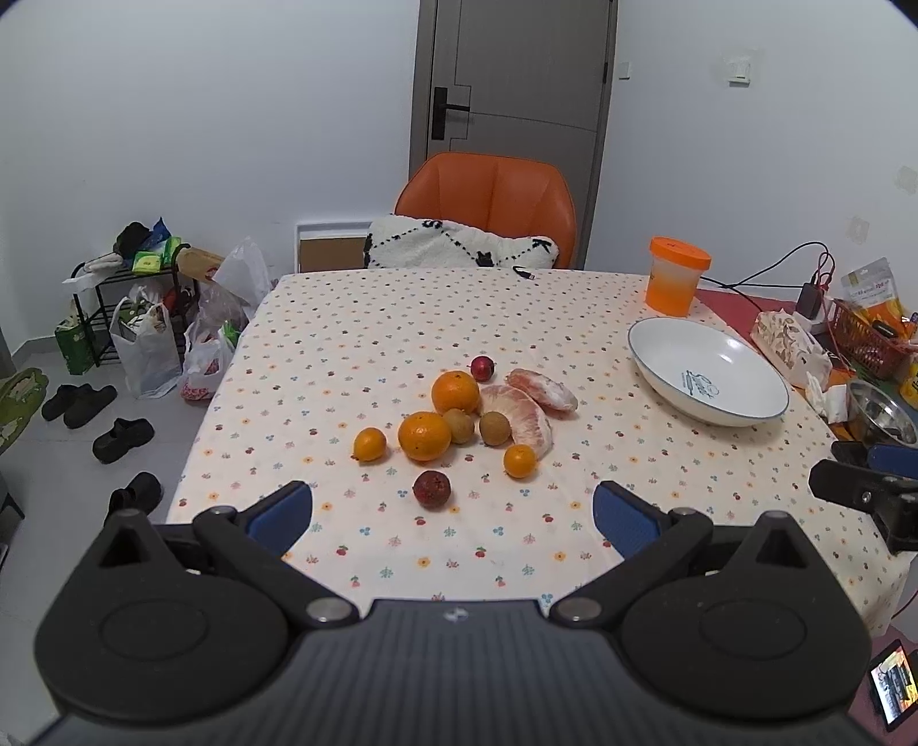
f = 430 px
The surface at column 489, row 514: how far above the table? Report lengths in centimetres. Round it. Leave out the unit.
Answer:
0
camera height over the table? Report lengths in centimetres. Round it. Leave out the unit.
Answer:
24
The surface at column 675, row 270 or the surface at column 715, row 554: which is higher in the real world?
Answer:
surface at column 715, row 554
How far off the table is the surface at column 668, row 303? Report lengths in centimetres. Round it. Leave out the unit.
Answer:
2
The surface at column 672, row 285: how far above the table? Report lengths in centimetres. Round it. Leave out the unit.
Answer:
5
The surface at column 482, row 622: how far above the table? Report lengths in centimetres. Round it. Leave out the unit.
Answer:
18
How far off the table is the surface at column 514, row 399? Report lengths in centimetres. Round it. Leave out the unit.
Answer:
2
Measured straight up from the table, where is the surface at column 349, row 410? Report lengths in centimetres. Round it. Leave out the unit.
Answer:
0
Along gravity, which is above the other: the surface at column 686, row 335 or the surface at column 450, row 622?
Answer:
surface at column 450, row 622
